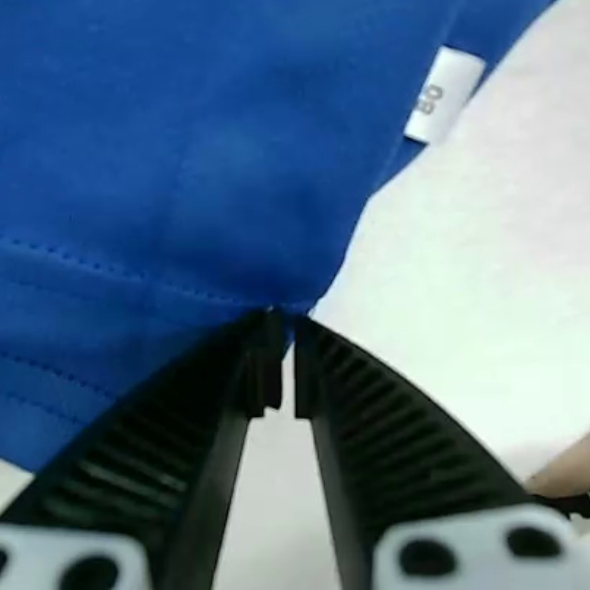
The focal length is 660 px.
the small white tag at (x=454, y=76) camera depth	11.0 centimeters
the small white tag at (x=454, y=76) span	1.6 centimeters
